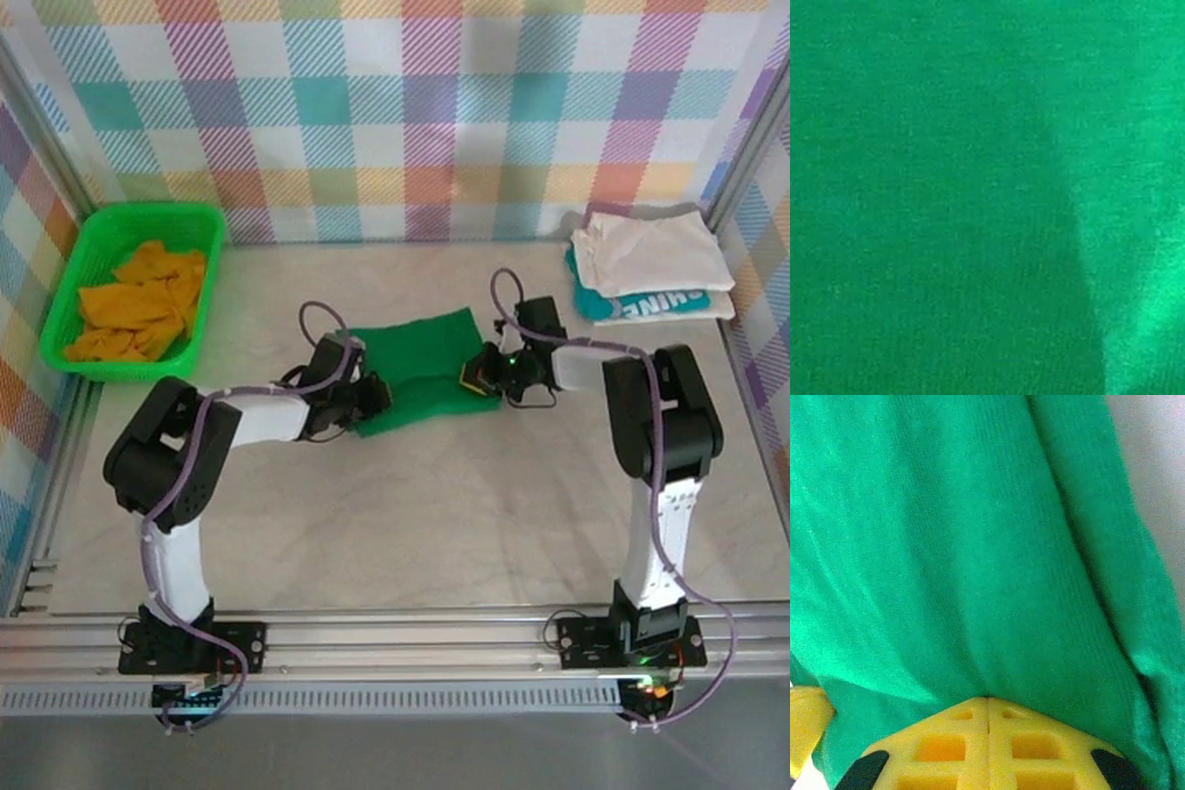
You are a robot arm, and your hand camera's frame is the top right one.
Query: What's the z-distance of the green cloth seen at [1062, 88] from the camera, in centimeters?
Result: The camera sees the green cloth seen at [1062, 88] at a depth of 9.7 cm.
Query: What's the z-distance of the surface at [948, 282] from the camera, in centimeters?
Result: The camera sees the surface at [948, 282] at a depth of 9.1 cm.
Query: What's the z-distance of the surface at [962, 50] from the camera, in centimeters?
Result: The camera sees the surface at [962, 50] at a depth of 9.4 cm.
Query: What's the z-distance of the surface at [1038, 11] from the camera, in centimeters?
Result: The camera sees the surface at [1038, 11] at a depth of 9.8 cm.
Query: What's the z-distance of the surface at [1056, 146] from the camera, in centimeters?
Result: The camera sees the surface at [1056, 146] at a depth of 9.6 cm.
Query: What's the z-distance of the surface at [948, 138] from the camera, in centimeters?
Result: The camera sees the surface at [948, 138] at a depth of 9.3 cm.
